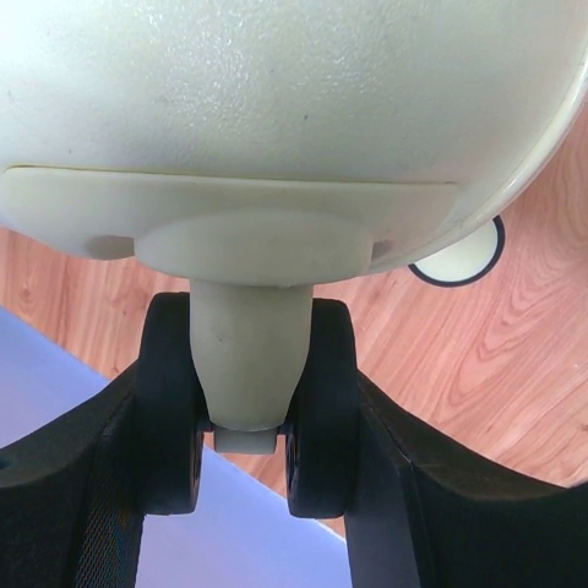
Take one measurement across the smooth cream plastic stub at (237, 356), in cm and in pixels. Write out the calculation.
True span ~ 2.2 cm
Edges: (193, 355), (305, 360)
Apparent span = sqrt((305 - 193)**2 + (360 - 355)**2) = 112 px
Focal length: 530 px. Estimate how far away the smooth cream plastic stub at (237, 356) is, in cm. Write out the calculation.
Depth = focal length * true span / apparent span = 530 * 2.2 / 112 = 10.4 cm
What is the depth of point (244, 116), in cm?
6.4
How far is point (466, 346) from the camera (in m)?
0.36
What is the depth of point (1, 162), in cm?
7.0
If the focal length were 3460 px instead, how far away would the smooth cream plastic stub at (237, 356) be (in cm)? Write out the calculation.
Depth = focal length * true span / apparent span = 3460 * 2.2 / 112 = 68.0 cm
